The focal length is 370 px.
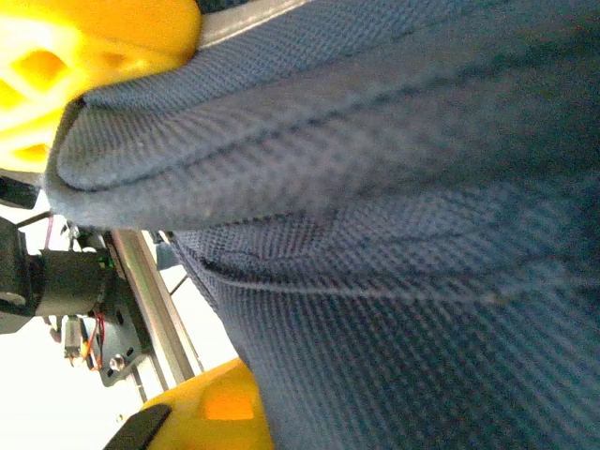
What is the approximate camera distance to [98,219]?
0.216ft

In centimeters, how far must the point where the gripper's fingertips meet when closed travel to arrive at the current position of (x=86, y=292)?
32.4

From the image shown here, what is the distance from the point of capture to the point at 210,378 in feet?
0.239

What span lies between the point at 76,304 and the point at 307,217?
0.357m

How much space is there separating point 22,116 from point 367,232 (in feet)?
0.258

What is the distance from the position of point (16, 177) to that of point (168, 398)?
0.275 ft

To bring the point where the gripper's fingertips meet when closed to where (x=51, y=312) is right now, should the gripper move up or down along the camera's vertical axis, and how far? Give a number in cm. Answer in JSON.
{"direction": "down", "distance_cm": 4.0}

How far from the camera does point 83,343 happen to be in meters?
0.380

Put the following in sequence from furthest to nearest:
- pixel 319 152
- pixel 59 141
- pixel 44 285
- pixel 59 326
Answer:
pixel 59 326 → pixel 44 285 → pixel 59 141 → pixel 319 152

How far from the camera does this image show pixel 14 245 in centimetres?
29.4

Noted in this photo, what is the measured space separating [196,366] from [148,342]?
2.57 inches

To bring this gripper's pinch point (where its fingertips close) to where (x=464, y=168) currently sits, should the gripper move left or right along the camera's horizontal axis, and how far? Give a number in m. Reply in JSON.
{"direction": "right", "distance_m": 0.020}

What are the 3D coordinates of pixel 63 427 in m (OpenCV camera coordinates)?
(-0.254, 0.214, 0.394)

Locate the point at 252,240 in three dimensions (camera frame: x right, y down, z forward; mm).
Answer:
(-8, 2, 65)

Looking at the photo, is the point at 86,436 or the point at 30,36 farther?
the point at 86,436

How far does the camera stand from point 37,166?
101mm

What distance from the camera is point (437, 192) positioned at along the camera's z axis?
5.3 centimetres

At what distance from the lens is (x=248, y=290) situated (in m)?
0.065

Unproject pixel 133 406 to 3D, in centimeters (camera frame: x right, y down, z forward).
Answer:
(-15.1, 16.1, 33.3)

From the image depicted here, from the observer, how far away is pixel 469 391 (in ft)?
0.157

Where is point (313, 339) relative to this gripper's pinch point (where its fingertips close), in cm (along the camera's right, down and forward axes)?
(0.0, -1.7, -3.6)

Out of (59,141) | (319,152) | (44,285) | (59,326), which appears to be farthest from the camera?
(59,326)

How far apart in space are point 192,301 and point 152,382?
86 millimetres

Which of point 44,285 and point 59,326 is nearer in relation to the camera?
point 44,285

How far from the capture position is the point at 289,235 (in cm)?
6.2

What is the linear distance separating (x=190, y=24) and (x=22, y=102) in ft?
0.129
